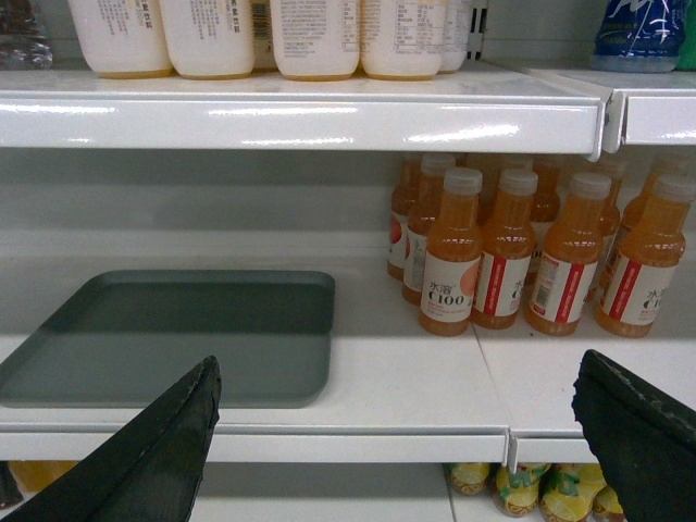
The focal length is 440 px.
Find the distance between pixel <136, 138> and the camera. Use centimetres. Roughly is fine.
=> 28 centimetres
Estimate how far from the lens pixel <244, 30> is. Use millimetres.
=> 311 millimetres
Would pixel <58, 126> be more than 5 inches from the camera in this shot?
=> yes
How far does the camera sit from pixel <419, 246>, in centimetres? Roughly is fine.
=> 54 centimetres
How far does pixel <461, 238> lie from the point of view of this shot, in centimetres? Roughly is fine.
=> 48 centimetres
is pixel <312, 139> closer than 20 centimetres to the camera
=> no
